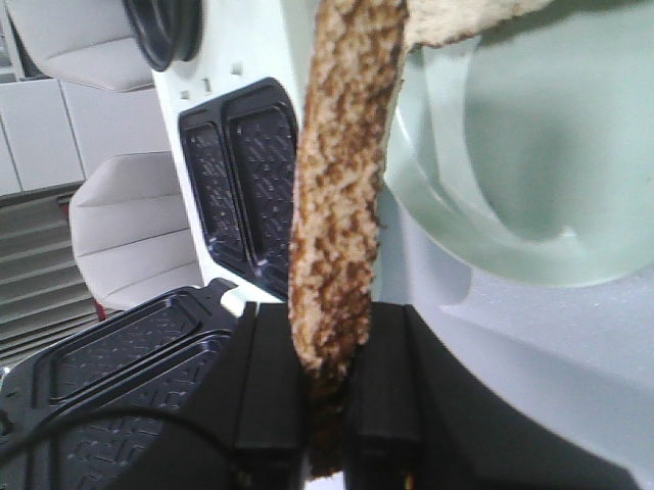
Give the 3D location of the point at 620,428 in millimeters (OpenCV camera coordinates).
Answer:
(114, 80, 196)

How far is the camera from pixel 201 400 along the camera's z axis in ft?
0.264

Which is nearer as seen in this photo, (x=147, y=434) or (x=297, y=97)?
(x=297, y=97)

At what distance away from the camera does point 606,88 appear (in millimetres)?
166

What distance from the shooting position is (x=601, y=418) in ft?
0.664

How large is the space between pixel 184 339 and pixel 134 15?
0.262 metres

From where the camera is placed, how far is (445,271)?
10.45 inches

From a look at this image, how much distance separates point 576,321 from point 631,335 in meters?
0.021

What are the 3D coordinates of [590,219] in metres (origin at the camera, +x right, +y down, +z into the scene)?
(0.094, -0.001, 0.181)

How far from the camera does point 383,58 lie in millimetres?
81

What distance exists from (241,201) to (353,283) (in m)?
0.272

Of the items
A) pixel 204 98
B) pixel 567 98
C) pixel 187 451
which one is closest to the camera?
pixel 187 451

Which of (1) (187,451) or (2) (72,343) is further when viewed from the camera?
(2) (72,343)

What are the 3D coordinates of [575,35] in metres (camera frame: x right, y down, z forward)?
(0.083, -0.063, 0.170)

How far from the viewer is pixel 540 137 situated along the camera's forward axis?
0.192 meters

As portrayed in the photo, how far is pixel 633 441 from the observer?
0.632ft

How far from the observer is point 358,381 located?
0.089 meters

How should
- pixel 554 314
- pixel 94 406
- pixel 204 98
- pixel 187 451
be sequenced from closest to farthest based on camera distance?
pixel 187 451, pixel 554 314, pixel 94 406, pixel 204 98

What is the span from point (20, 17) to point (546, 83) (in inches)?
48.51

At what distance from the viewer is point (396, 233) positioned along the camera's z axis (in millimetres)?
296

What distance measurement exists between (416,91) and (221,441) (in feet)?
0.673

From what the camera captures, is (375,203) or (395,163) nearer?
(375,203)

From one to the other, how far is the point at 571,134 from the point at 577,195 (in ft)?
0.073
